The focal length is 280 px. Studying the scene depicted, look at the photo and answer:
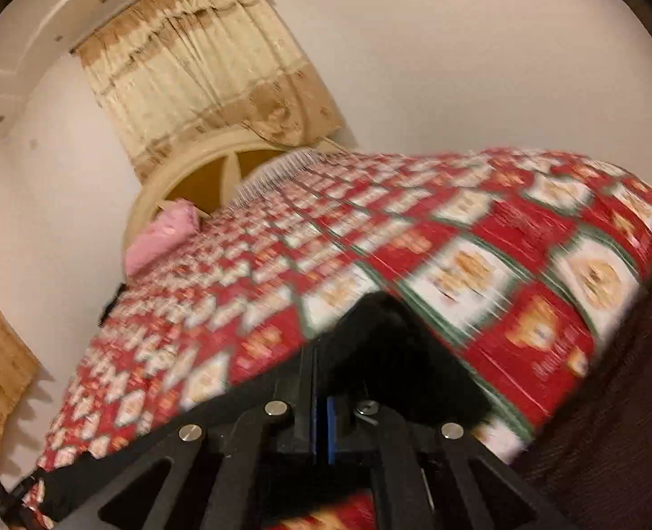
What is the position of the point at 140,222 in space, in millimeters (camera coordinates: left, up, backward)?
(1347, 326, -1674)

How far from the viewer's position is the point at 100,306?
1793 mm

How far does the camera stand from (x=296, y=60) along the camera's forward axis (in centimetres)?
153.9

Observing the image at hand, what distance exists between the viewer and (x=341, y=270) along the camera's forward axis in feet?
1.137

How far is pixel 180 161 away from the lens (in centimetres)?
161.5

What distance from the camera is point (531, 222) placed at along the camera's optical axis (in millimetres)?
207

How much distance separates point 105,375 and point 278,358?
2.203ft

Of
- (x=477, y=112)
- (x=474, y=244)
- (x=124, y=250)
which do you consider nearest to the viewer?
(x=474, y=244)

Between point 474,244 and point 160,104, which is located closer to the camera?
point 474,244

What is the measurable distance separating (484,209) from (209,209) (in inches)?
72.38

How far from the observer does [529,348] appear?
125 millimetres

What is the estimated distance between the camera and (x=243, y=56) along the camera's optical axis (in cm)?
148.1

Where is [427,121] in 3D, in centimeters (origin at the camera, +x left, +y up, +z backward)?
(-69.4, 98.2, -162.0)

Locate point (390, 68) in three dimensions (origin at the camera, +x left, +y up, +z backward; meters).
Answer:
(-0.452, 1.363, -1.524)

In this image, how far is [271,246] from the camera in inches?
26.83

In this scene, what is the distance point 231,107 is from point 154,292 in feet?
4.529

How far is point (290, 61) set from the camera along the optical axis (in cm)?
153.4

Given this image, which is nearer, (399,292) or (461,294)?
(461,294)

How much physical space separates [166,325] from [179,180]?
1.418 metres

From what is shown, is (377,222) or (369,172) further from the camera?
(369,172)

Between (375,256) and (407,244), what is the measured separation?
0.043m

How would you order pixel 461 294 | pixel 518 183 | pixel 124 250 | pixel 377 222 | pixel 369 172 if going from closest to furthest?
pixel 461 294, pixel 518 183, pixel 377 222, pixel 369 172, pixel 124 250

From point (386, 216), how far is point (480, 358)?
0.368 metres
